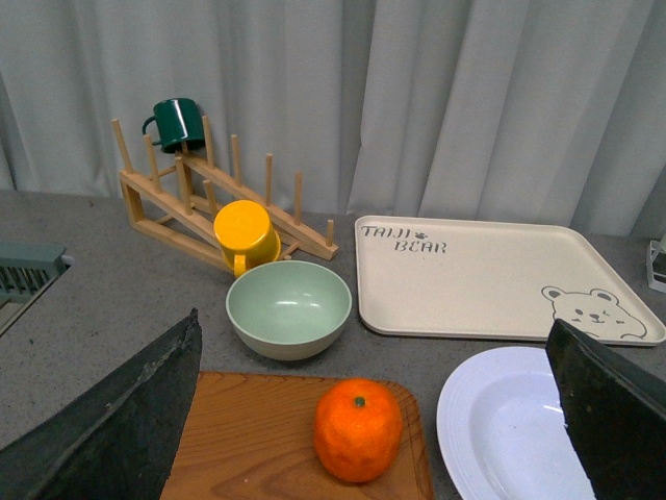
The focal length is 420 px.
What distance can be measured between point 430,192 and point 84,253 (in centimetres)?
54.5

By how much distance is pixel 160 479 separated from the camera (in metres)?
0.082

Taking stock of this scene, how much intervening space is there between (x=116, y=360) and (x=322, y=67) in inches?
18.39

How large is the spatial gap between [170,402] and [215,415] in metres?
0.327

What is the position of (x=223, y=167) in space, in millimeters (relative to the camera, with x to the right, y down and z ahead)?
(-183, -149, 695)

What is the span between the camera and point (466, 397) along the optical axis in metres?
0.394

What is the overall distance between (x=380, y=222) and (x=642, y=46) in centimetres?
45.6

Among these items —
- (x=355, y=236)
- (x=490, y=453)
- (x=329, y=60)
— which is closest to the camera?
(x=490, y=453)

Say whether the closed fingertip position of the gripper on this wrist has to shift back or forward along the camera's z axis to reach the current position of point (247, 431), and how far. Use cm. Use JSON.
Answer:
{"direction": "forward", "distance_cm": 26.6}

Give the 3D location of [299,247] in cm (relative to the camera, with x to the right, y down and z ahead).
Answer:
(-5.1, -1.4, 63.1)

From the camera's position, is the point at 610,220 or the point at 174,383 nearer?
the point at 174,383

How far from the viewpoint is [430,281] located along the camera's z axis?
58.8 centimetres

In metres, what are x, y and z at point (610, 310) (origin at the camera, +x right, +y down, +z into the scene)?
(0.378, 0.074, 0.560)

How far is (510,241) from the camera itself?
0.700m

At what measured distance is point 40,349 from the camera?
1.456 ft

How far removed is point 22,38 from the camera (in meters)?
0.599

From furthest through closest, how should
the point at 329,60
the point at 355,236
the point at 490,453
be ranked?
the point at 355,236, the point at 329,60, the point at 490,453

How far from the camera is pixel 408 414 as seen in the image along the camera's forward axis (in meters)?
0.395

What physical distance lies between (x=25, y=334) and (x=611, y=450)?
554 mm

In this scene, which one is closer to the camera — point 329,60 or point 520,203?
point 329,60

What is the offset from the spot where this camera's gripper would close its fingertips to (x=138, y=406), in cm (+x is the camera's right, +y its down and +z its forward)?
(-4.4, 0.8, -3.0)

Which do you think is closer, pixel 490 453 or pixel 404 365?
pixel 490 453

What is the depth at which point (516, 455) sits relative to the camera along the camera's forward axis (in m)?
0.375

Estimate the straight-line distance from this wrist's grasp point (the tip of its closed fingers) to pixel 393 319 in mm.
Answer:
420

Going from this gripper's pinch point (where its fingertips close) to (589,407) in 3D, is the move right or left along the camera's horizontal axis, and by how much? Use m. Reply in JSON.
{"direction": "right", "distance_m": 0.042}

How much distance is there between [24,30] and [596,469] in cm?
80.2

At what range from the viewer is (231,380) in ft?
1.352
